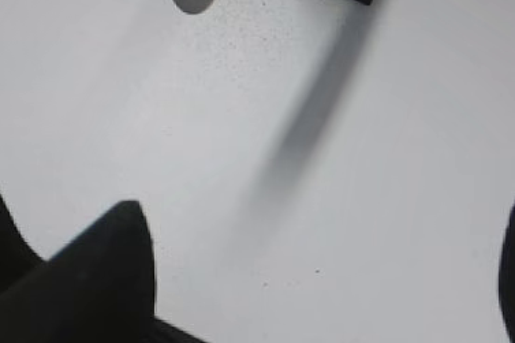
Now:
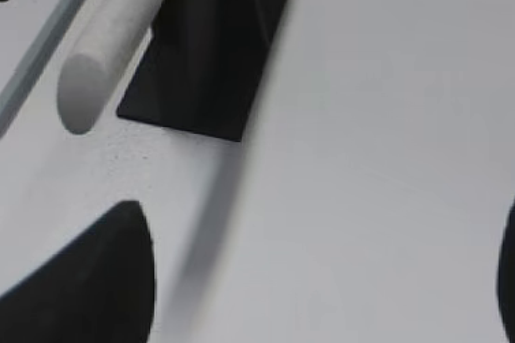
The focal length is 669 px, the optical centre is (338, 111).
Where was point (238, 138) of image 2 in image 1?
[368, 1]
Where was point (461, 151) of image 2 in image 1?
out of view
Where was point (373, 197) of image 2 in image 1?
[507, 104]
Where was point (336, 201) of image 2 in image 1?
[463, 100]
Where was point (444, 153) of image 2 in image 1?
out of view
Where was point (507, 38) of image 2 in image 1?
out of view
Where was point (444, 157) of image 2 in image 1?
out of view
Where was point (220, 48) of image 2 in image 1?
out of view
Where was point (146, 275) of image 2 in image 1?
on the gripper
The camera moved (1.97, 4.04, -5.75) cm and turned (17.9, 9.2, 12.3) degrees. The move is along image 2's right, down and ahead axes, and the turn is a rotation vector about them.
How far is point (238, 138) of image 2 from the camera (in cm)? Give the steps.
Same point in image 1: (368, 1)
Lens distortion: small
Corrected for the turn = (368, 1) rotated by (-17.9, -9.2, -12.3) degrees = (259, 218)
Parallax in y = 218 - 138 = 80 px
Pixels from centre = 218 - 111 = 107 px
Depth = (focal length × move down - pixels from centre × move ahead) / parallax = (669 × 4.04 - 107 × (-5.75)) / 80 = (2702.76 - (-615.25)) / 80 = 3318.01 / 80 = 41.5 cm
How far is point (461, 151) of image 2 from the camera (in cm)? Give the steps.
Same point in image 1: out of view, so can't triangulate
Depth ≈ 42.9 cm
